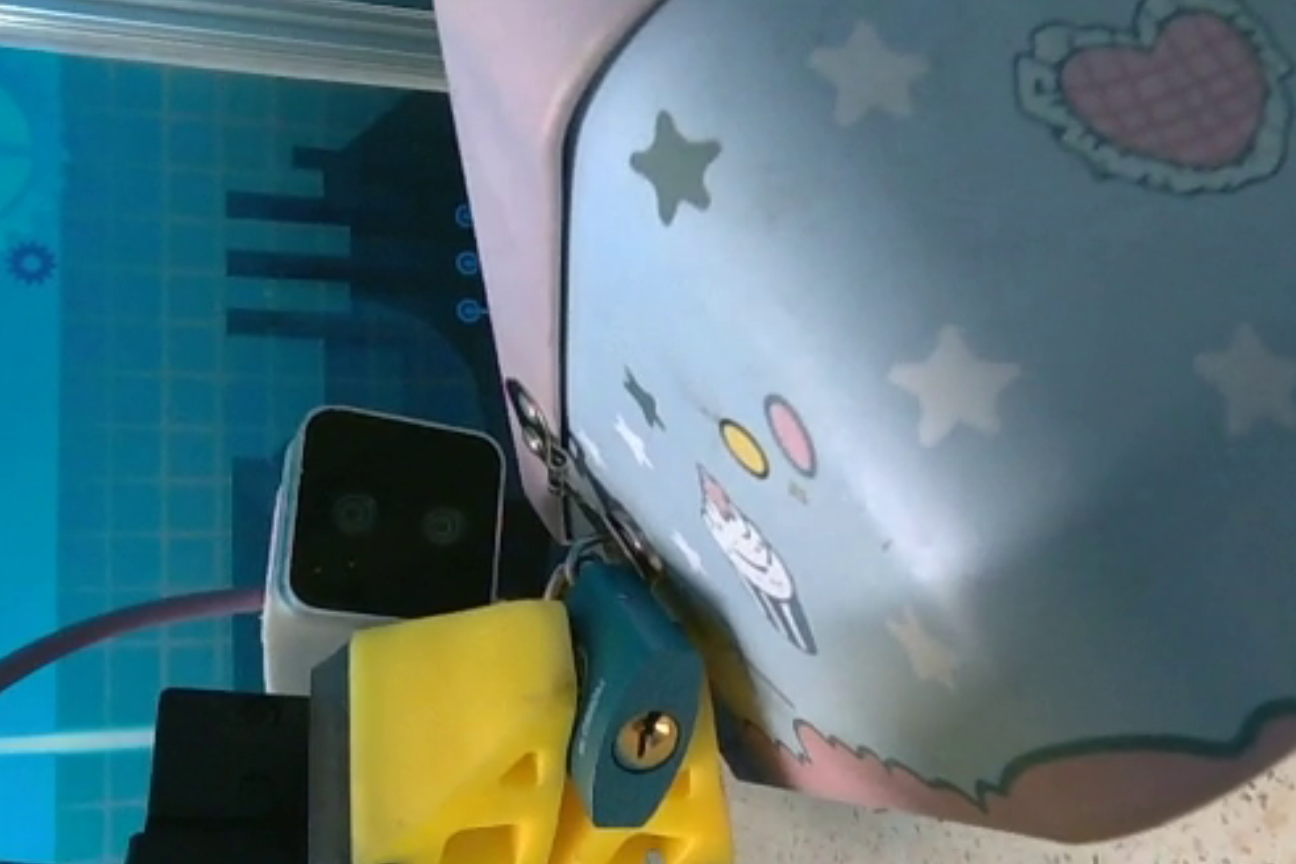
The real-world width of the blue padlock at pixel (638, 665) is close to 1.5 centimetres.
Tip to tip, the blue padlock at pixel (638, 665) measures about 3.3 centimetres.
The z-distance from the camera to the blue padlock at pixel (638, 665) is 12.3 centimetres.
